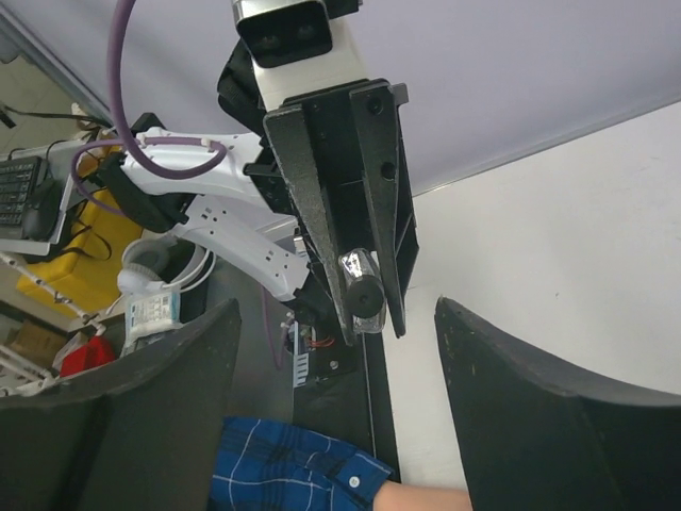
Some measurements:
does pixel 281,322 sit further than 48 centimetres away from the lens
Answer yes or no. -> yes
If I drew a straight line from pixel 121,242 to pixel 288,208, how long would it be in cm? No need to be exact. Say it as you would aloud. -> two hundred fifty-five centimetres
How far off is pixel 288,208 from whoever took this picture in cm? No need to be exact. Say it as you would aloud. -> thirty-eight centimetres
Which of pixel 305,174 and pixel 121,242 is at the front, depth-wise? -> pixel 305,174
